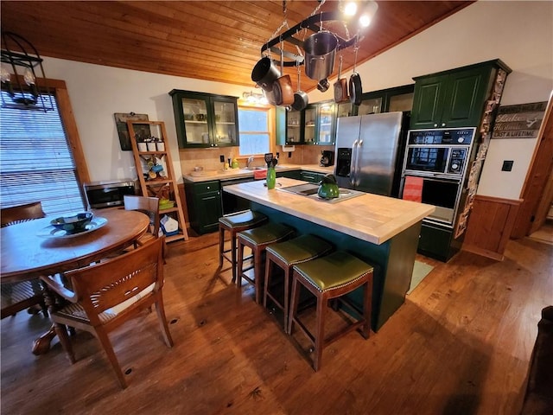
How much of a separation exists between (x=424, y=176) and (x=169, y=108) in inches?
139

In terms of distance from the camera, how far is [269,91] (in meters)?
1.71

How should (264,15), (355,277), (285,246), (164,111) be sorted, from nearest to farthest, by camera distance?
1. (355,277)
2. (285,246)
3. (264,15)
4. (164,111)

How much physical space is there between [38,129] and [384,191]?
4.17 m

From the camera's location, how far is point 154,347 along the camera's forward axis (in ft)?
5.29

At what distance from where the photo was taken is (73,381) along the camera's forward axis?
1.39 meters

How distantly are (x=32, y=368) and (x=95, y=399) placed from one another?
23.2 inches

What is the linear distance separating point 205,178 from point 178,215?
70 cm

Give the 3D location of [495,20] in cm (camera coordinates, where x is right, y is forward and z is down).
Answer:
(233, 237, -199)

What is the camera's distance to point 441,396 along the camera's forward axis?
1289 millimetres

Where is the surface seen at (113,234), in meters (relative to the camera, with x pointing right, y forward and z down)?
(-1.15, 1.57, 0.19)

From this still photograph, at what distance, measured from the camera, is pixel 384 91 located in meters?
3.15

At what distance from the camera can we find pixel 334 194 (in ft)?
6.12

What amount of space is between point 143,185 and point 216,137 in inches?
49.9

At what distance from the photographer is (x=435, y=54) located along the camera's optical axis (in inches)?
110

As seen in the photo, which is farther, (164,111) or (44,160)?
(164,111)

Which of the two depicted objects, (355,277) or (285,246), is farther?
(285,246)

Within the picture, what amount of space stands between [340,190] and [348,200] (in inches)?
12.0

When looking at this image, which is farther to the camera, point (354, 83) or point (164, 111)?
point (164, 111)

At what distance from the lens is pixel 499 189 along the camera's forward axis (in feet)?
8.66

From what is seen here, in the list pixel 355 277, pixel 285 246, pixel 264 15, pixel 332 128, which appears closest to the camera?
pixel 355 277

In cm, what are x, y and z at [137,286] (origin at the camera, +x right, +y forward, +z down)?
(-83, 134, 48)

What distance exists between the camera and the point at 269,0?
2.12m
